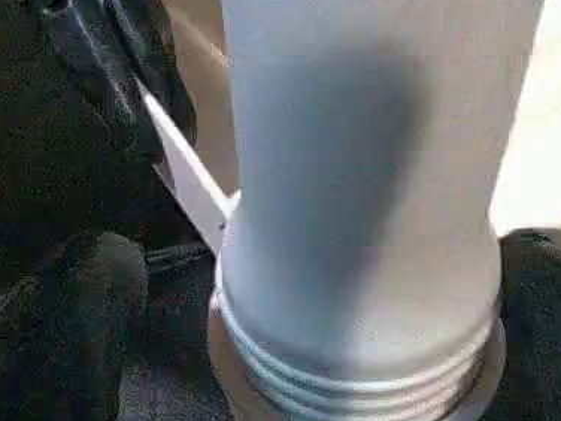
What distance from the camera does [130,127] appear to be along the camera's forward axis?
0.173 meters

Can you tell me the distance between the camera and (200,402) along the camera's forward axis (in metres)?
0.155

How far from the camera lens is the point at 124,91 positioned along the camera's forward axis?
171 millimetres

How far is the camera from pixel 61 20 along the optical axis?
0.169 meters

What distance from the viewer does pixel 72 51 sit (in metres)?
0.170
